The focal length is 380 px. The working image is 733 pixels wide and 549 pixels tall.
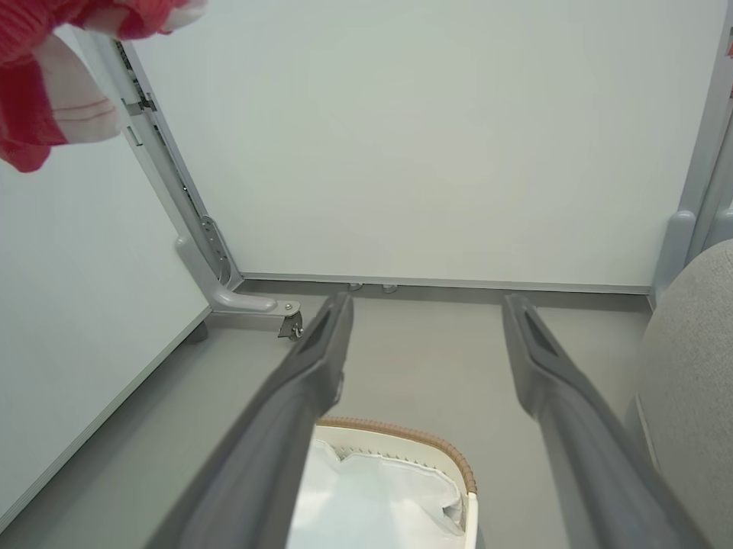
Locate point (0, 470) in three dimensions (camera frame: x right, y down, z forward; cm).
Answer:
(-50.2, 27.0, 54.6)

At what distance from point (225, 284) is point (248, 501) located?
96.7cm

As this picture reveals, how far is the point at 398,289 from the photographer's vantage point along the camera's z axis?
36.47 inches

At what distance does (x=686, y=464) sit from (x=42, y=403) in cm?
81.8

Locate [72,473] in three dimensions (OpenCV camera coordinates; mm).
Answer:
(-509, 347, 691)

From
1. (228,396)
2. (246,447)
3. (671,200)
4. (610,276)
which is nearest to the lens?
(246,447)

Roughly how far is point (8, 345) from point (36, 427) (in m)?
0.131

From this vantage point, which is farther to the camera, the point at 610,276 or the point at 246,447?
the point at 610,276

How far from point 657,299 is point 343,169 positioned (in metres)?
0.635

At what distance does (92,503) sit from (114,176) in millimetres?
536

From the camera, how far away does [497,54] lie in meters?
0.526

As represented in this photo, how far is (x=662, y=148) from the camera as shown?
1.683 feet

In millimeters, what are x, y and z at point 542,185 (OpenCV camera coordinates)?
(301, -153, 610)

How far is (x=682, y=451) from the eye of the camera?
11.92 inches

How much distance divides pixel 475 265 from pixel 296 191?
39.7 centimetres

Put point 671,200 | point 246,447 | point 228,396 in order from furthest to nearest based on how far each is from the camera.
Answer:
point 228,396, point 671,200, point 246,447

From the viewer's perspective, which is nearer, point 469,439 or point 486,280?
point 469,439

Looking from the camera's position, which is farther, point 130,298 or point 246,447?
point 130,298

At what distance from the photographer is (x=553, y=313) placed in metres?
0.746

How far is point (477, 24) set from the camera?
514mm

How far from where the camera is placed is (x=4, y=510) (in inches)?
21.56

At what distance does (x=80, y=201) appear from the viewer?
633mm

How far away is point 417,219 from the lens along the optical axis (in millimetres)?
732
